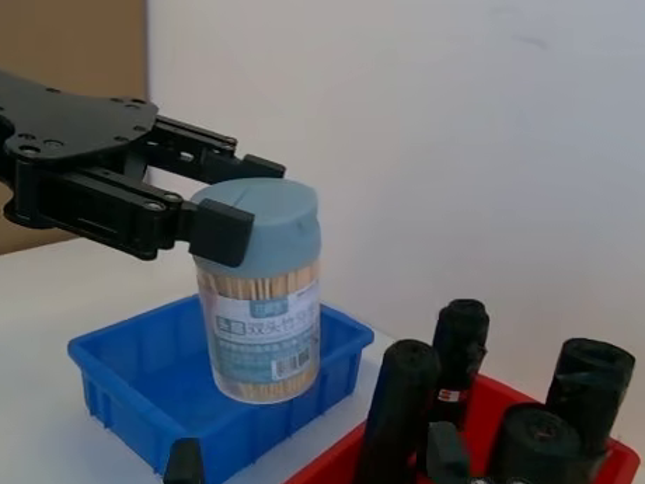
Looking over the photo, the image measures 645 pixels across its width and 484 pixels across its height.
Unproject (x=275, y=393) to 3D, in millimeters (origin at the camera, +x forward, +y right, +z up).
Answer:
(220, -19, -61)

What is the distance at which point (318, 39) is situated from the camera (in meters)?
0.647

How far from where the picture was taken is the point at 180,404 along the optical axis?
0.517 metres

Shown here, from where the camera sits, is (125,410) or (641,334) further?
(641,334)

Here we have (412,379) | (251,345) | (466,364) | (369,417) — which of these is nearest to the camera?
(251,345)

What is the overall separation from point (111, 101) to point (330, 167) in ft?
1.523

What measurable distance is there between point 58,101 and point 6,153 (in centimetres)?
4.8

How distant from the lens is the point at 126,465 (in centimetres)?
44.1

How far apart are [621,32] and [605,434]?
31.4cm

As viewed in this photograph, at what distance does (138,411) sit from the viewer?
0.405 metres

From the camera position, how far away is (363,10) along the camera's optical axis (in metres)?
0.604

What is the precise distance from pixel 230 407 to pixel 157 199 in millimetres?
386

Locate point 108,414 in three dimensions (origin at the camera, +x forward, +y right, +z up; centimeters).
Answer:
(45.8, -18.4, -14.8)

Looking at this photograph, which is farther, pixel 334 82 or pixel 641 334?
pixel 334 82

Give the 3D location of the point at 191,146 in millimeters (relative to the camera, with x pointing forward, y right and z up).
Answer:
(240, -57, 41)

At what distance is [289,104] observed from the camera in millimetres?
697

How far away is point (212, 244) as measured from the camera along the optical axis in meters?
0.182

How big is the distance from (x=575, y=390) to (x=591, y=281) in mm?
179

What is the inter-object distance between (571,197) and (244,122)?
1.412ft

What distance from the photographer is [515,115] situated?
526 mm

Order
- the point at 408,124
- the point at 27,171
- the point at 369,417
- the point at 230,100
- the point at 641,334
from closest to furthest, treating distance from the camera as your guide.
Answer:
the point at 27,171 → the point at 369,417 → the point at 641,334 → the point at 408,124 → the point at 230,100

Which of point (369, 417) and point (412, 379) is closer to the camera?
point (412, 379)

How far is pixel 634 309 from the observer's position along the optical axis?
19.49 inches
